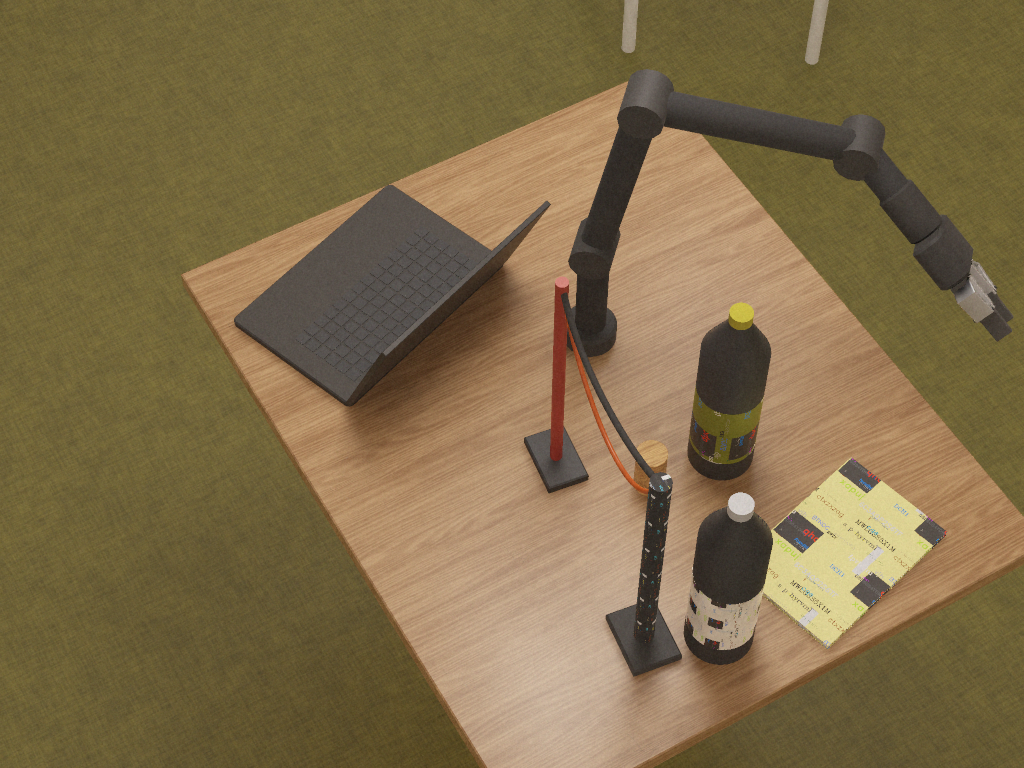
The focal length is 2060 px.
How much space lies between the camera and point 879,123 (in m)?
2.570

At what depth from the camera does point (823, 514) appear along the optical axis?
268.1 centimetres

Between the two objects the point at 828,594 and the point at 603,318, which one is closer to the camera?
the point at 828,594

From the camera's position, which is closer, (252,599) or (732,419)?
(732,419)

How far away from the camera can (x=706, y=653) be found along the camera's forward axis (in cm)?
255.0

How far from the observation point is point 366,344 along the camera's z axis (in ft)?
9.298

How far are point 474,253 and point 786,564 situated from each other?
25.56 inches

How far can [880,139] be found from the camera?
8.409 feet

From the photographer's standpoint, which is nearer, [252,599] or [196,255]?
[252,599]

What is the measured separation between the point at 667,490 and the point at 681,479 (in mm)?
450

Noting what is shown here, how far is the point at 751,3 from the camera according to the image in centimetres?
435.5

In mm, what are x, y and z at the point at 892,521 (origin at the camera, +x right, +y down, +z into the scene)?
(495, 179, 2675)

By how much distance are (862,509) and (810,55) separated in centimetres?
176.9

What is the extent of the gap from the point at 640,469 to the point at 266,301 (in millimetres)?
597

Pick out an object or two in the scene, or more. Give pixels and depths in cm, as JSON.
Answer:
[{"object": "book", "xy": [844, 551], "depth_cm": 264.9}]

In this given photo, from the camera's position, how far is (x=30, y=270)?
3.941 m

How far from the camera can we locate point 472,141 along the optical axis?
413.1cm

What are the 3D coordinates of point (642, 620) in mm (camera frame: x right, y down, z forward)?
(160, 290, 2520)
